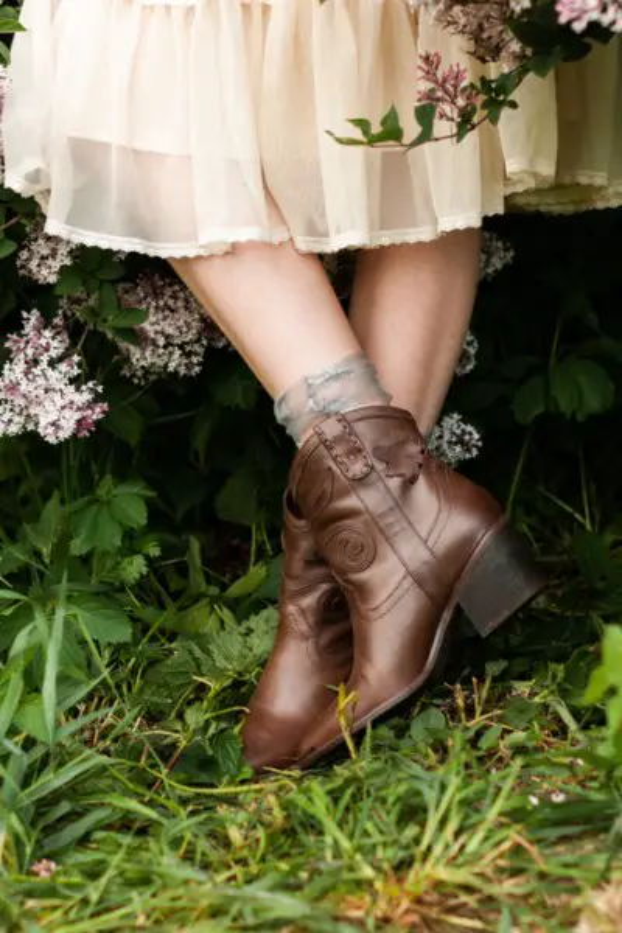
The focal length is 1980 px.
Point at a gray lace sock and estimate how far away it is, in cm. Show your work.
Location: (328, 394)
Endpoints: (277, 419), (377, 373)
Size in pixels = √((377 − 277)² + (419 − 373)²) = 110 px
True size ≈ 8.1 cm
Depth = focal length × true size / size in pixels = 1980 × 8.1 / 110 = 145.8 cm
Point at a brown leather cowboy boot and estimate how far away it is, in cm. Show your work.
Location: (400, 555)
Endpoints: (387, 406), (412, 692)
Size in pixels = √((412 − 387)² + (692 − 406)²) = 287 px
True size ≈ 21.0 cm
Depth = focal length × true size / size in pixels = 1980 × 21.0 / 287 = 144.9 cm
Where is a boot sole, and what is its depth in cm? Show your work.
Location: (481, 605)
Endpoints: (307, 767), (527, 549)
Size in pixels = √((527 − 307)² + (767 − 549)²) = 310 px
True size ≈ 22.6 cm
Depth = focal length × true size / size in pixels = 1980 × 22.6 / 310 = 144.3 cm
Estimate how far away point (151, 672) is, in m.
1.64
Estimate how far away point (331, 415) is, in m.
1.46
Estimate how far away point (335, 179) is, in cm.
146.5
